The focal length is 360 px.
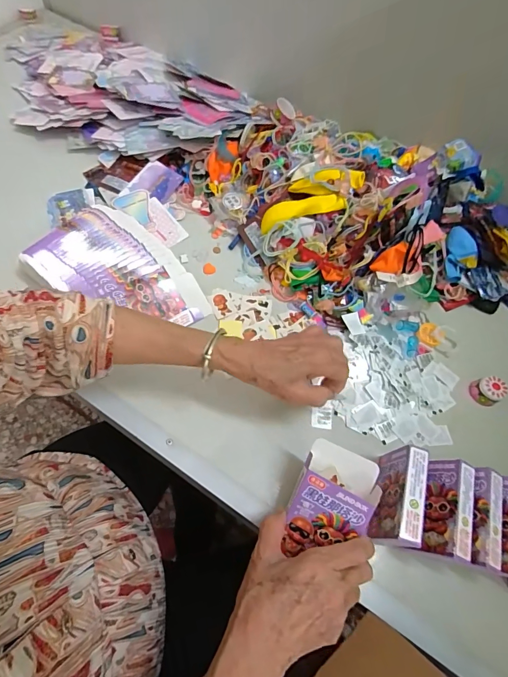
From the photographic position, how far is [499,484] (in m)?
0.366

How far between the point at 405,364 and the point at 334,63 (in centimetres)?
46.2

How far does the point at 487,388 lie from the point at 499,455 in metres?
0.079

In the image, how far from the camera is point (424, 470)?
0.356 m

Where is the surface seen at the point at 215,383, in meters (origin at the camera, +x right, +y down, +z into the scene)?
(-0.050, 0.058, 0.443)

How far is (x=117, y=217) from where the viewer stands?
1.597 ft

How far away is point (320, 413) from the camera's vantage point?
439 millimetres

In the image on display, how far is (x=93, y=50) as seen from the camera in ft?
2.383

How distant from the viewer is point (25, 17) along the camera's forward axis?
78.4 centimetres

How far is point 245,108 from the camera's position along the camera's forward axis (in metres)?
0.631

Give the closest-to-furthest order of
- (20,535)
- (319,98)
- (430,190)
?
(20,535) < (430,190) < (319,98)

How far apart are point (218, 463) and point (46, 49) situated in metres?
0.865

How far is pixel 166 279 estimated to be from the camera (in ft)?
1.539

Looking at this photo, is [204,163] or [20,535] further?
[204,163]

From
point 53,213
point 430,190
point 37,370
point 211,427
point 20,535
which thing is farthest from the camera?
point 53,213

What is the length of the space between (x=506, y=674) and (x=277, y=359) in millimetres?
366

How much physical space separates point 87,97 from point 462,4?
21.99 inches

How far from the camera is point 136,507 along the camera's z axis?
0.446 m

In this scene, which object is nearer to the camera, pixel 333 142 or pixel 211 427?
pixel 211 427

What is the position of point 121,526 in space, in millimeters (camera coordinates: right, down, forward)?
(-150, 213, 376)

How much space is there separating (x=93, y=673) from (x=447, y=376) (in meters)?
0.485

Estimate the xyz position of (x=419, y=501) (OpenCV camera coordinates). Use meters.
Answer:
(0.152, 0.153, 0.341)

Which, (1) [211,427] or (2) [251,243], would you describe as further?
(2) [251,243]
